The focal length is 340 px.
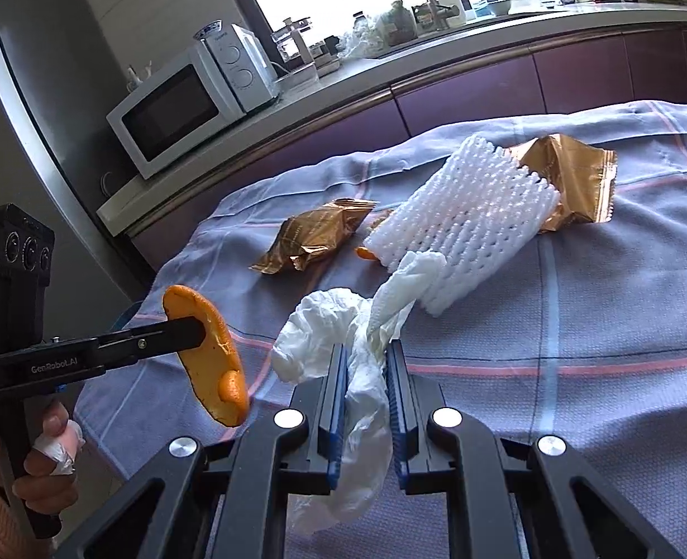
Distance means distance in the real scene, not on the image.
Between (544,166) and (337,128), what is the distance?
52.3cm

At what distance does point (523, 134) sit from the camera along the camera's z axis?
10.86 inches

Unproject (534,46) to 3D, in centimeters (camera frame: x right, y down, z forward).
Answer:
(41.0, -51.0, 53.3)

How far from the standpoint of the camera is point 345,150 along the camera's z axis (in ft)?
2.212

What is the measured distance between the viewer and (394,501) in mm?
124

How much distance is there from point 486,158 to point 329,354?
167 mm

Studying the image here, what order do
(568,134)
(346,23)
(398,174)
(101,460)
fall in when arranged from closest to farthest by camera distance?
1. (101,460)
2. (568,134)
3. (398,174)
4. (346,23)

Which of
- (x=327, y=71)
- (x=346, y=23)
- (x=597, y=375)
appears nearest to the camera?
(x=597, y=375)

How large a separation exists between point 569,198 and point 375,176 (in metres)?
0.216

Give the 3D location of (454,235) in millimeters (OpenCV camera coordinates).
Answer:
(65, -26, 192)

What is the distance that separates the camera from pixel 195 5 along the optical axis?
32.95 inches

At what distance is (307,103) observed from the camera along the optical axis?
61.2 centimetres

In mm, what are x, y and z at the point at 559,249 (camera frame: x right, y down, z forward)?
(133, -18, 181)

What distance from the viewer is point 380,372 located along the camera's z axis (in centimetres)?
11.4

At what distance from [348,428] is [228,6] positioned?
1.315 m

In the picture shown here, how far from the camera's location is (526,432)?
11.8cm

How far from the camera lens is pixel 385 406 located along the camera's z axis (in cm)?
10.6

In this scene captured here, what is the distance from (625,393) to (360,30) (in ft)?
4.014

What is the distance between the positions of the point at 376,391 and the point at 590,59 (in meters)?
0.914

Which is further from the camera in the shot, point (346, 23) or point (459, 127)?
point (346, 23)

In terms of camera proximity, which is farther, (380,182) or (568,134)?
(380,182)

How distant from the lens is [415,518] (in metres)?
0.114

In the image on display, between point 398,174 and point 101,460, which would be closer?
point 101,460
